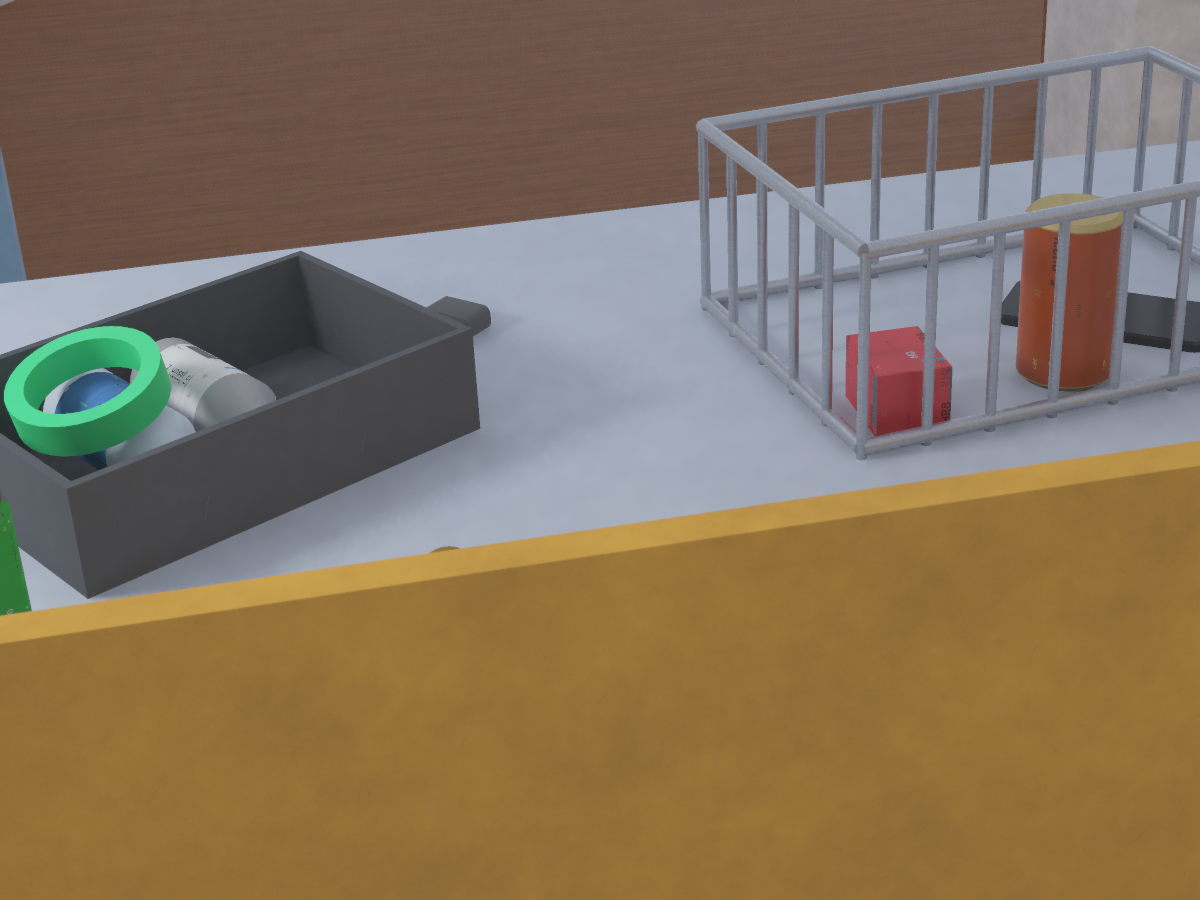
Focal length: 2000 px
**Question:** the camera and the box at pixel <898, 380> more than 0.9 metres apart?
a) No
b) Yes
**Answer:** b

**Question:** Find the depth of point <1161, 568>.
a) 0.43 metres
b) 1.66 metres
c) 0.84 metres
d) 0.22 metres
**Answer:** c

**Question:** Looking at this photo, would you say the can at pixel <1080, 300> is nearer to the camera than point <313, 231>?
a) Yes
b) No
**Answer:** a

